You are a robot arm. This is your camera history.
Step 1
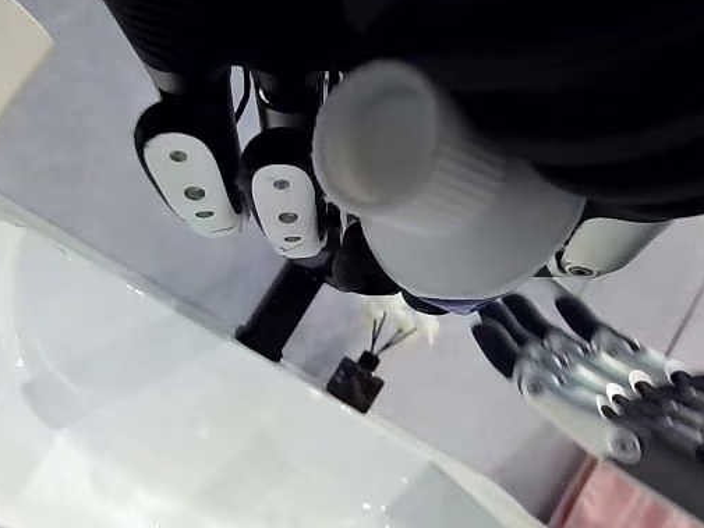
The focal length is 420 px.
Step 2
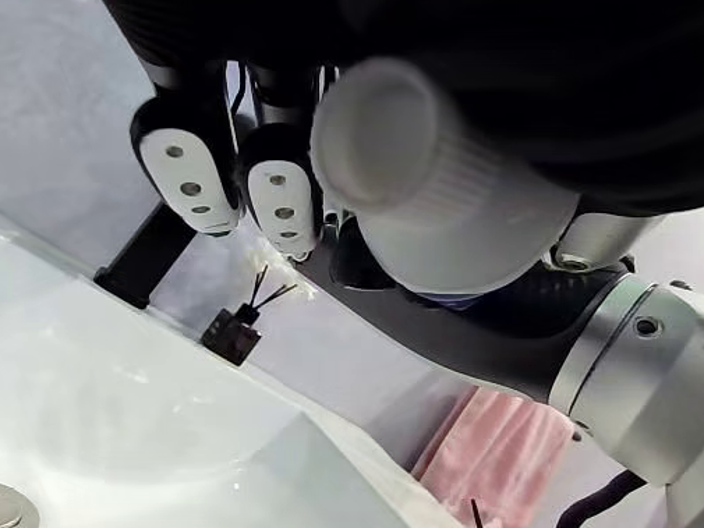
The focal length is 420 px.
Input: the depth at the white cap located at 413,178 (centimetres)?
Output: Roughly 6 cm from the viewpoint.
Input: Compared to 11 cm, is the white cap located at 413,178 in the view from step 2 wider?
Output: no
